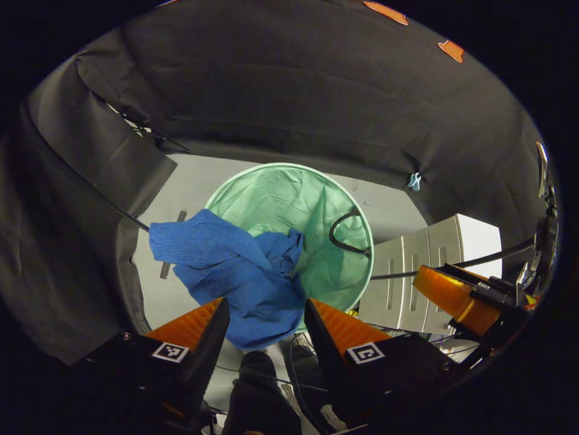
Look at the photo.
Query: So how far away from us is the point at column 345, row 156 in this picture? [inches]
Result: 35.2 inches
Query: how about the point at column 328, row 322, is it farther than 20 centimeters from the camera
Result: Nope
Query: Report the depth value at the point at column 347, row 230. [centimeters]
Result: 44.9 centimeters
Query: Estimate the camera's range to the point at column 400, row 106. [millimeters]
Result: 530 millimeters
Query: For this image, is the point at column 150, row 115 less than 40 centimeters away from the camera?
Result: Nope
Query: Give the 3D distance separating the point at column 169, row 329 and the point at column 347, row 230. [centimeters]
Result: 42.7 centimeters
